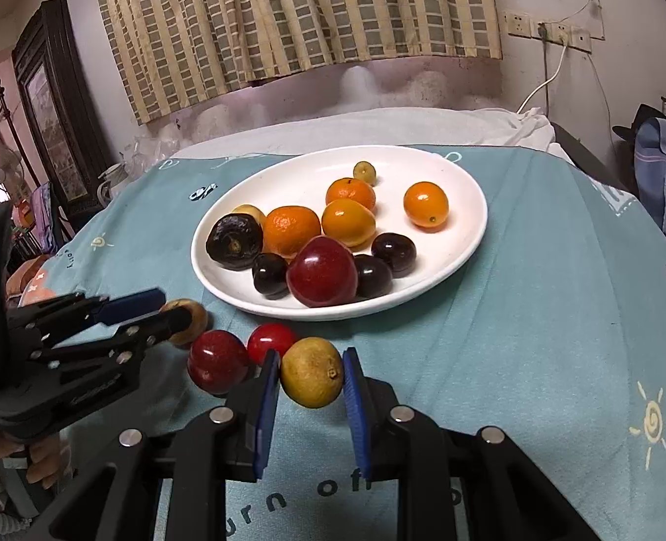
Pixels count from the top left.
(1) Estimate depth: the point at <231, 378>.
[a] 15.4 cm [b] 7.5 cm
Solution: a
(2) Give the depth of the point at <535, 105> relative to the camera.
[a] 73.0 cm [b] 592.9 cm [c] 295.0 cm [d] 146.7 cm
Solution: a
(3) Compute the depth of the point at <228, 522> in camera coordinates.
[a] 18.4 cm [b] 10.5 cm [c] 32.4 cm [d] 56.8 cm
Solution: b
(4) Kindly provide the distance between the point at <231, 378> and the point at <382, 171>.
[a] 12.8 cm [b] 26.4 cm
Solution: b
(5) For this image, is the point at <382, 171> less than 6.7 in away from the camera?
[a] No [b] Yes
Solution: a
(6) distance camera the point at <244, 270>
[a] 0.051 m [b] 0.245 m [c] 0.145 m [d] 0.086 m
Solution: b
